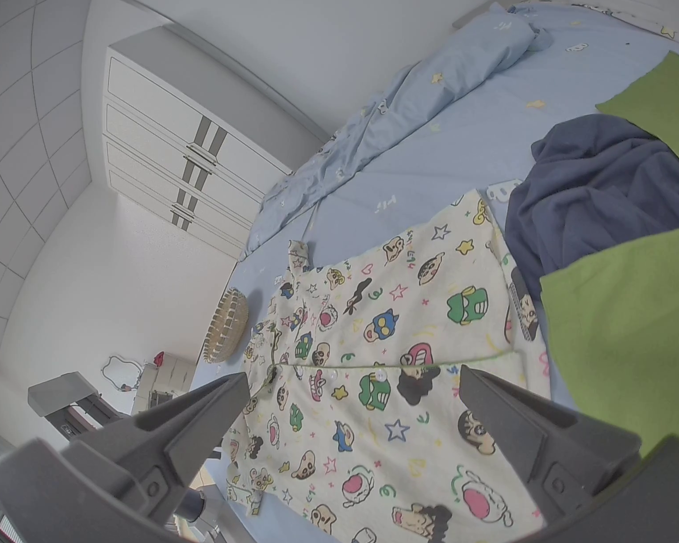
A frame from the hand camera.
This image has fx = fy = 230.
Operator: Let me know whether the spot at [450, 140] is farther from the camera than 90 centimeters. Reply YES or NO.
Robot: NO
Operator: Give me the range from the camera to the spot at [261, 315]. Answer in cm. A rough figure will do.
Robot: 67 centimeters
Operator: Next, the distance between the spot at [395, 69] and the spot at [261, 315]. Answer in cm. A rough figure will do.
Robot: 155 centimeters
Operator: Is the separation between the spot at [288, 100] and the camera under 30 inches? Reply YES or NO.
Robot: NO
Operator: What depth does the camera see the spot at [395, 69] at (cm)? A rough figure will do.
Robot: 109 centimeters
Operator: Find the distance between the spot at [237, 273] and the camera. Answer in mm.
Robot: 1261 millimeters
